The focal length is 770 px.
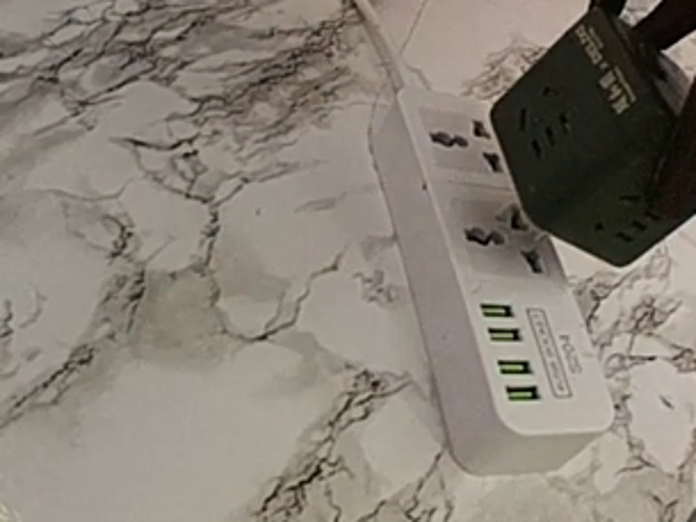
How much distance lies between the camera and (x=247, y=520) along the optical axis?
214 millimetres

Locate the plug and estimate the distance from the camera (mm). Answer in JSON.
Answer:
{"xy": [592, 135], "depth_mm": 220}

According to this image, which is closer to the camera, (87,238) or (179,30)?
(87,238)

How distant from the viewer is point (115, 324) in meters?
0.238

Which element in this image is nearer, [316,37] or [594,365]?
[594,365]

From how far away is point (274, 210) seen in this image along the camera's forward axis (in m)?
0.293

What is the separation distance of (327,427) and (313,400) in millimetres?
10

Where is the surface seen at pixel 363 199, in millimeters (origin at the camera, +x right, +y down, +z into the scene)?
(7, -25, 314)

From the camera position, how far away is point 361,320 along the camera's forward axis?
0.274 meters

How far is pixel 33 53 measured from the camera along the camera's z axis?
0.305m

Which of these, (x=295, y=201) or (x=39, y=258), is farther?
(x=295, y=201)

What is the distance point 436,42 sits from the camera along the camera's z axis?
1.350 feet

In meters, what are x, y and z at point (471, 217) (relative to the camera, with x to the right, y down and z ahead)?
(0.045, -0.016, 0.281)

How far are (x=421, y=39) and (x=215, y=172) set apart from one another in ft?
0.554

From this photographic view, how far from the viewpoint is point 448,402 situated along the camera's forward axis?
0.849 ft

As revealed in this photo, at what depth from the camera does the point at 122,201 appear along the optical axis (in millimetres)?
271

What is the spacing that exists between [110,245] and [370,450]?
112 mm

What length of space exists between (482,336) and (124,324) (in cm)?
11.6

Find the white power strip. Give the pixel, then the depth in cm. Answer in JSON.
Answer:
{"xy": [484, 297], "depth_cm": 25.8}
